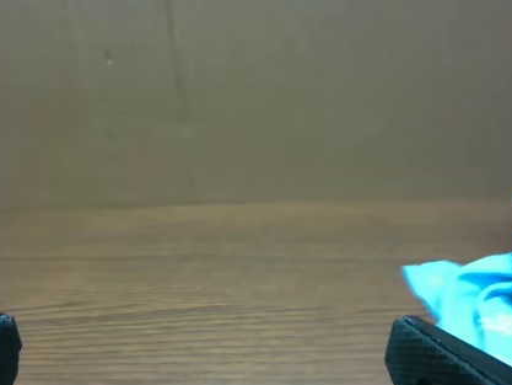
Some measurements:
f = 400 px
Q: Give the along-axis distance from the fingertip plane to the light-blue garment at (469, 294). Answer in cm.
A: 20.9 cm along the approach axis.
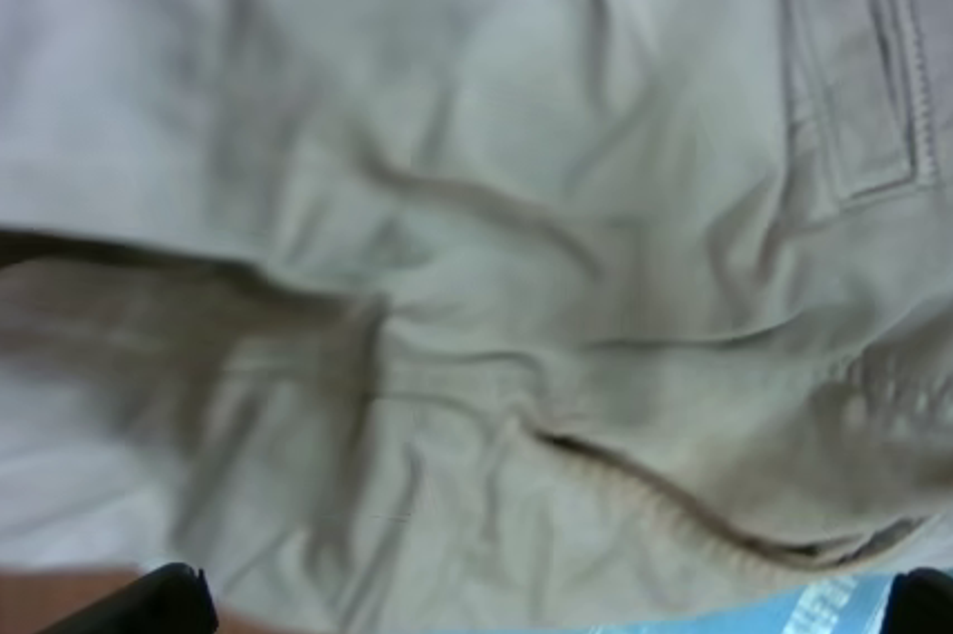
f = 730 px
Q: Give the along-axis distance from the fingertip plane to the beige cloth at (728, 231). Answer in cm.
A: 10.4 cm along the approach axis.
